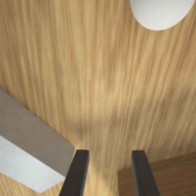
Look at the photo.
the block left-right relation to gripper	left
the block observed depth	15.7 centimetres
